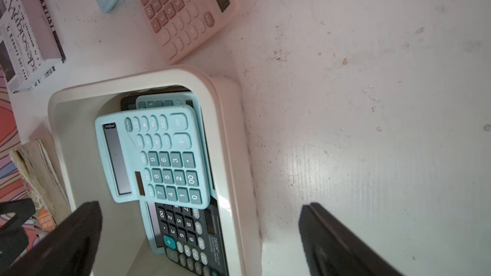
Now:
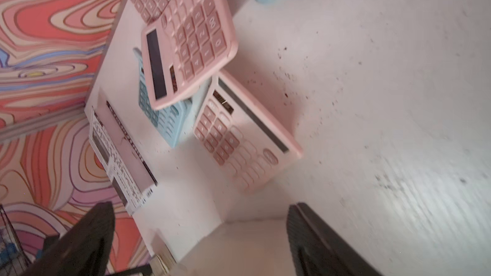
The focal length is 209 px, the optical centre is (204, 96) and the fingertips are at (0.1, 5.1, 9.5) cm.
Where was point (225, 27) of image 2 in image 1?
out of view
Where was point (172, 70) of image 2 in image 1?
out of view
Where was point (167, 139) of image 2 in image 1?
[101, 1]
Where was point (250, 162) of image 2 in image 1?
[188, 26]
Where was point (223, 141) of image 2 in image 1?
[168, 4]
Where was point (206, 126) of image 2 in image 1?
out of view
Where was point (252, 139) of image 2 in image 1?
[197, 1]
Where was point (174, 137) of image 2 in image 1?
out of view
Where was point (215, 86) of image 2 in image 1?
out of view
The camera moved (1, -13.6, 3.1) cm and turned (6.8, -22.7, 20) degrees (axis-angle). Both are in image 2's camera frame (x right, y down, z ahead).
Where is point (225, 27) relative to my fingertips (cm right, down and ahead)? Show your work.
In image 1: out of view, so can't triangulate
Estimated depth ≈ 19.7 cm
Right of the camera ≈ 2.0 cm
Down from the camera ≈ -6.1 cm
From the fingertips = (right, down, depth) - fingertips = (2.0, -6.1, 19.7) - (0.1, 5.1, 9.5) = (1.9, -11.2, 10.2) cm
Is that point where the fingertips would close? no
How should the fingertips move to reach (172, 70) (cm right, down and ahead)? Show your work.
In image 1: out of view, so can't triangulate
Estimated depth ≈ 26.7 cm
Right of the camera = (x - centre x) · depth / focal length = (172 - 204) · 26.7 / 209 = -4.1 cm
Down from the camera = (y - centre y) · depth / focal length = (70 - 96) · 26.7 / 209 = -3.3 cm
From the fingertips = (right, down, depth) - fingertips = (-4.1, -3.3, 26.7) - (0.1, 5.1, 9.5) = (-4.2, -8.4, 17.2) cm
Is that point where the fingertips would close? no
